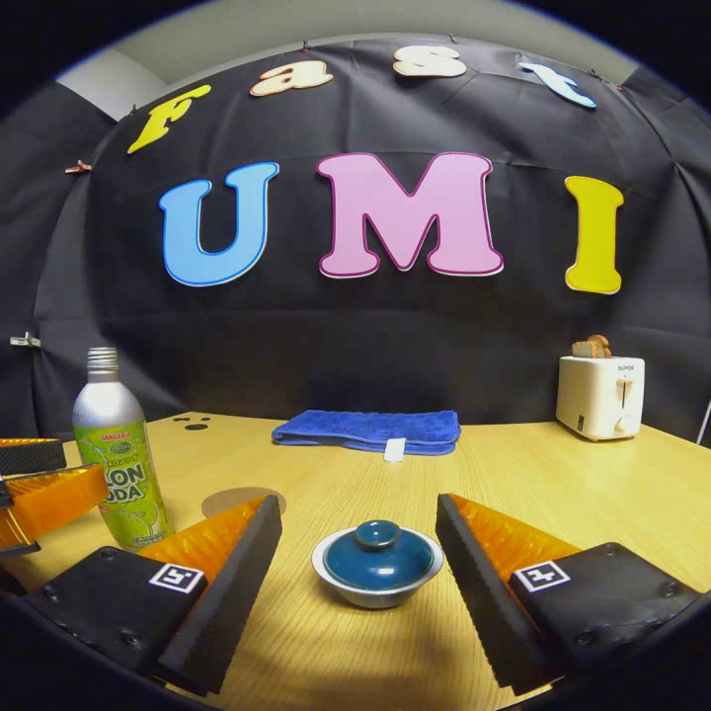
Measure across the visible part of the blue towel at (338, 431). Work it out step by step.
True span ≈ 37.4 cm
Edges: (273, 431), (460, 433)
Apparent span = √((460 - 273)² + (433 - 431)²) = 187 px
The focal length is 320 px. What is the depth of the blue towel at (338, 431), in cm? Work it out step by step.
Distance = focal length · true span / apparent span = 320 · 37.4 / 187 = 64.0 cm
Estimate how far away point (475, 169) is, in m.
0.548
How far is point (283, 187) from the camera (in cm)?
62.9
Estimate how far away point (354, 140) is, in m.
0.577
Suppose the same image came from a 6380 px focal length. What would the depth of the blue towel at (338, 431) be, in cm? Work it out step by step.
Distance = focal length · true span / apparent span = 6380 · 37.4 / 187 = 1276.0 cm
